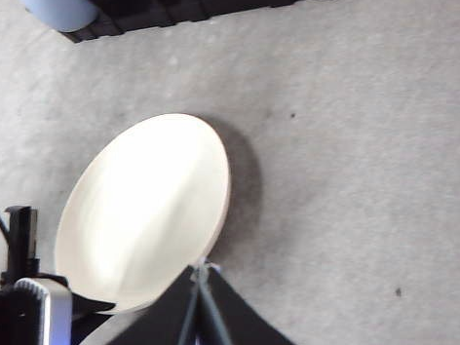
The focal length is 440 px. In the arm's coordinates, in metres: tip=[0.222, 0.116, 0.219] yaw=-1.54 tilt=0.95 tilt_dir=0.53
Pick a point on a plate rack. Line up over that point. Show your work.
Plate rack: at (207, 1)
Spot straight below the gripper: (377, 339)
Gap right in the picture ≈ -0.110 m
Gap up in the picture ≈ 0.333 m
Picture right, in the arm's axes = (cos(yaw), sin(yaw)) = (cos(-1.54), sin(-1.54)) = (0.031, -1.000)
Picture up, in the arm's axes = (-sin(yaw), cos(yaw)) = (1.000, 0.031)
Move = gap right · picture right + gap up · picture up = -0.110 · (0.031, -1.000) + 0.333 · (1.000, 0.031) = (0.330, 0.120) m
Goal = tip + move = (0.222, 0.116) + (0.330, 0.120) = (0.552, 0.236) m
Distance to move = √(0.330² + 0.120²) = 0.351 m
Already lined up (within 0.02 m)? 0.351 ≥ 0.02, so no
